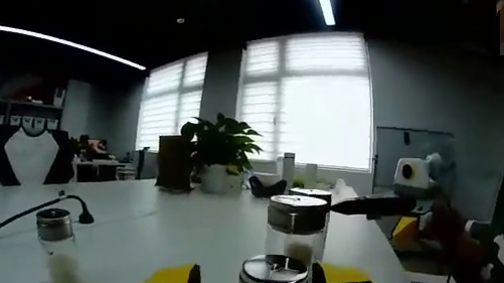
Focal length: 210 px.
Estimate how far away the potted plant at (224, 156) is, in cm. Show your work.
True size ≈ 34.5 cm
Edges: (217, 118), (231, 191)
Apparent size = √((231 − 217)² + (191 − 118)²) = 74 px
Depth = focal length × true size / apparent size = 210 × 34.5 / 74 = 97.9 cm
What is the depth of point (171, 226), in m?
0.43
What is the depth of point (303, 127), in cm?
239.6
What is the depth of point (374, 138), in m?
2.01
